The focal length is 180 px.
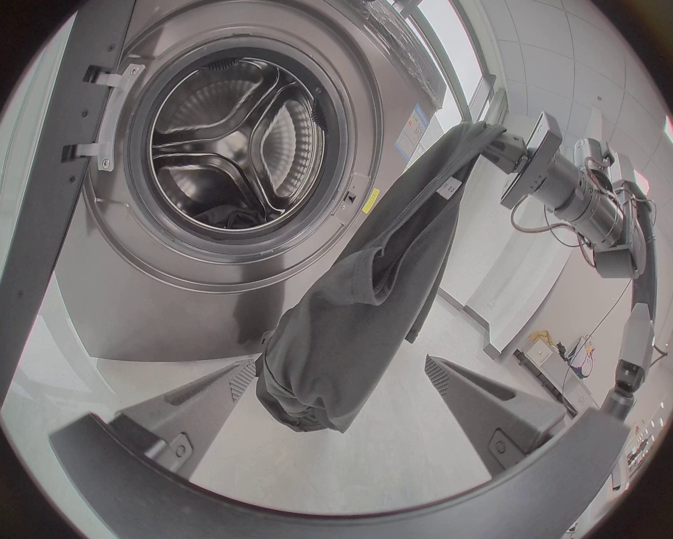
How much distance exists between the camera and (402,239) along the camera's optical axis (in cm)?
14.8

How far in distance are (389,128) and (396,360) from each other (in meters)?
0.807

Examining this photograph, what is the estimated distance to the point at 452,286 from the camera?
2.080m

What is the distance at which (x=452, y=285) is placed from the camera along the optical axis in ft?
6.808

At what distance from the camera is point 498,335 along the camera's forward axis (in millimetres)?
1208

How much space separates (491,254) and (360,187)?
7.511 feet

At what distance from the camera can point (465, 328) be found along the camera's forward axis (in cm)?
156.3

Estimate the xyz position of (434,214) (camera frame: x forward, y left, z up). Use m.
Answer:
(0.146, -0.087, 0.048)

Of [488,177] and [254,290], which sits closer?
[254,290]

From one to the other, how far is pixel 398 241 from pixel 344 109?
23.9 centimetres

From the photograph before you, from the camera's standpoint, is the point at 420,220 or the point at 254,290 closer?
the point at 420,220

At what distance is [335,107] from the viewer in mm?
216

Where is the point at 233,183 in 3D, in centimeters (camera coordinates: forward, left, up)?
(44.0, 28.8, 23.8)

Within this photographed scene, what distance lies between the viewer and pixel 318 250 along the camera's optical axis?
37.0 centimetres

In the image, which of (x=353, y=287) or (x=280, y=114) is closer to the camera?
(x=353, y=287)

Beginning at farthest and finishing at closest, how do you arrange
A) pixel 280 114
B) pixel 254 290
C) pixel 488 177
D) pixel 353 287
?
1. pixel 488 177
2. pixel 280 114
3. pixel 254 290
4. pixel 353 287

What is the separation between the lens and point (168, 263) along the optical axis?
0.214 m

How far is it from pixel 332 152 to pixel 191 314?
1.258 feet

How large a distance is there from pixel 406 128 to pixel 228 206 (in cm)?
42.4

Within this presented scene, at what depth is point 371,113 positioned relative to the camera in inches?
9.80

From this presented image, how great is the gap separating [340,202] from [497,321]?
2.586 meters

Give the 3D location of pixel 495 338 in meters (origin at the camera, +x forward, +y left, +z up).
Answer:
(1.228, -1.404, -0.615)

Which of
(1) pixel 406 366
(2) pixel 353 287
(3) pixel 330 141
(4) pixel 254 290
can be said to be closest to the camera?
(2) pixel 353 287
